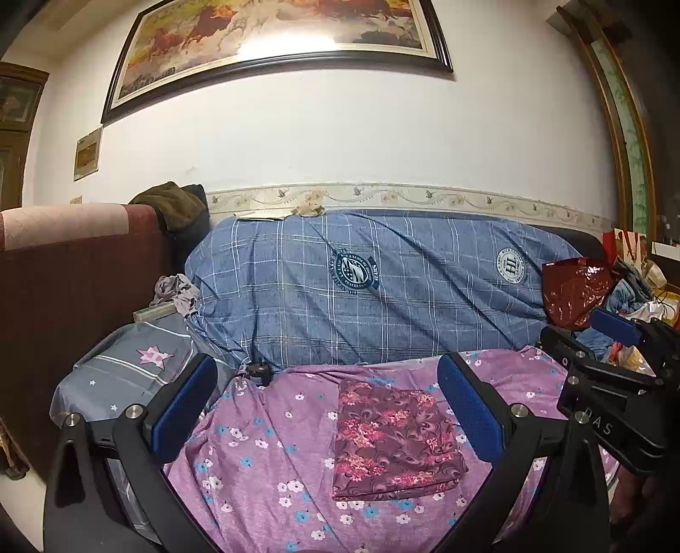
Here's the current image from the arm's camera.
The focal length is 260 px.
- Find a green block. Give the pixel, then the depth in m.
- There isn't a green block in this view.
- Of the purple flowered sheet located at (264,460) and the spot at (290,186), which is a longer way from the camera?
- The spot at (290,186).
- Estimate depth: the blue checked cover located at (361,280). I need it in m.
- 0.733 metres.
- Quick one: depth of the spot at (395,483) (m)?
- 0.296 metres.
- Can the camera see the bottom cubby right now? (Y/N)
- N.
